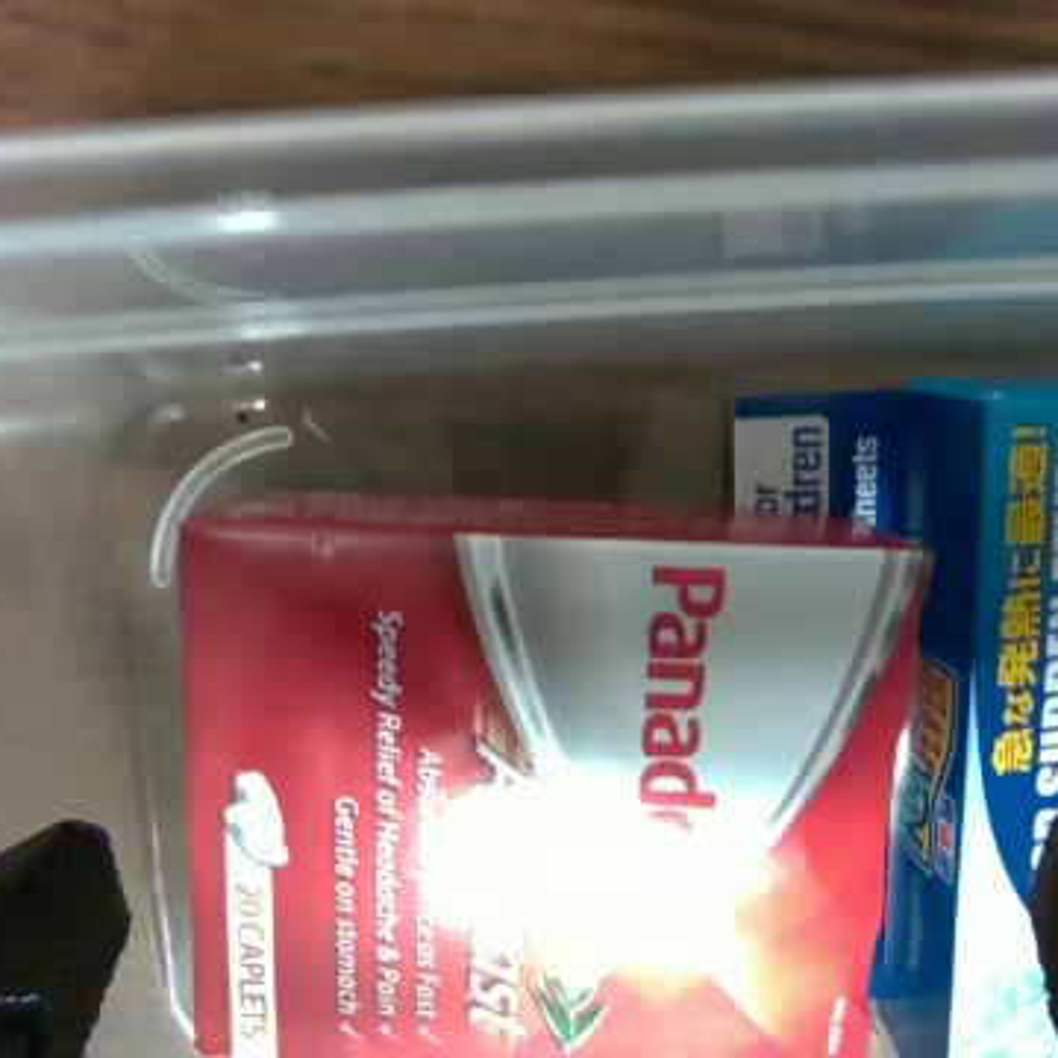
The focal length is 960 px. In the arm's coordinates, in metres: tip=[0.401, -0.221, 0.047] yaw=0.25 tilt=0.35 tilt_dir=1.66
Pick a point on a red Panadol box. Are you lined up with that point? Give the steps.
Red Panadol box: pixel (551, 703)
Where the gripper would land: (536, 801)
Gap right in the picture ≈ 0.002 m
Gap up in the picture ≈ 0.012 m
Picture right, in the arm's axes = (cos(yaw), sin(yaw)) = (cos(0.25), sin(0.25)) = (0.969, 0.247)
Picture up, in the arm's axes = (-sin(yaw), cos(yaw)) = (-0.247, 0.969)
Move = gap right * picture right + gap up * picture up = 0.002 * (0.969, 0.247) + 0.012 * (-0.247, 0.969) = (-0.001, 0.012) m
New position = tip + move = (0.401, -0.221) + (-0.001, 0.012) = (0.400, -0.209) m
Length of the move = sqrt((-0.001)^2 + 0.012^2) = 0.012 m
Lined up (within 0.02 m)? 0.012 < 0.02, so yes
